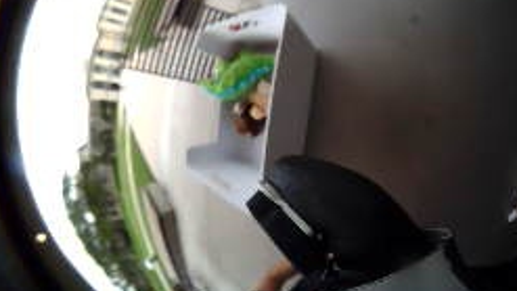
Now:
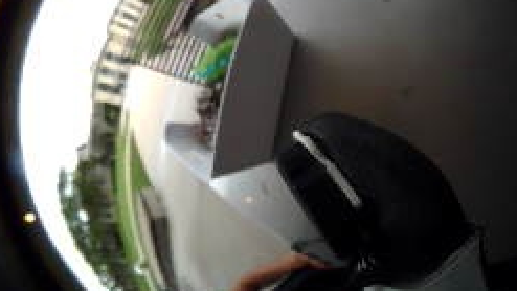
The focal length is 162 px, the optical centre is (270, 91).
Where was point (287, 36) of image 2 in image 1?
[304, 51]
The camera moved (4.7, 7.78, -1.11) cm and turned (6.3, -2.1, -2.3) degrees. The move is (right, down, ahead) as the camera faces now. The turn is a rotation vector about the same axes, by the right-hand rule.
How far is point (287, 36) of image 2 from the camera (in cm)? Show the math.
Match in image 1: (304, 51)
Lens distortion: small
Without the rotation = (304, 51) rotated by (-6.3, 2.1, 2.3) degrees = (311, 71)
Parallax in y = 71 - 36 = 35 px
Pixels from centre = 71 - 91 = -20 px
Depth = (focal length * move down - pixels from centre * move ahead) / parallax = (162 * 7.78 - (-20) * (-1.11)) / 35 = (1260.36 - 22.2) / 35 = 1238.16 / 35 = 35.4 cm
